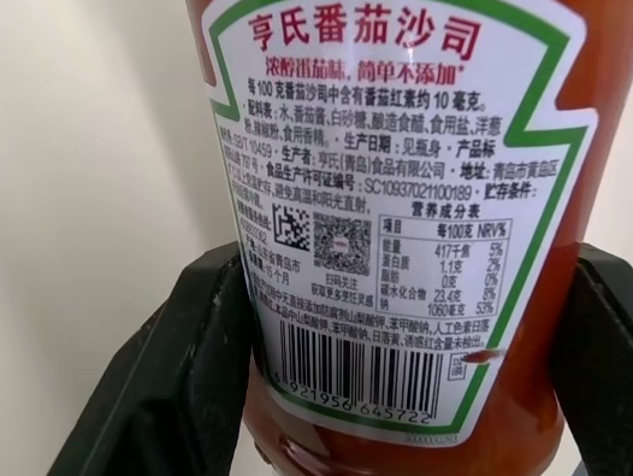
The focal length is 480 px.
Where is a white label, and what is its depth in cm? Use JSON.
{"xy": [403, 157], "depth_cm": 5.5}
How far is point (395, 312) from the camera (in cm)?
6.1
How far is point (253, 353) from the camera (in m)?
0.081
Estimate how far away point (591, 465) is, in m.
0.068
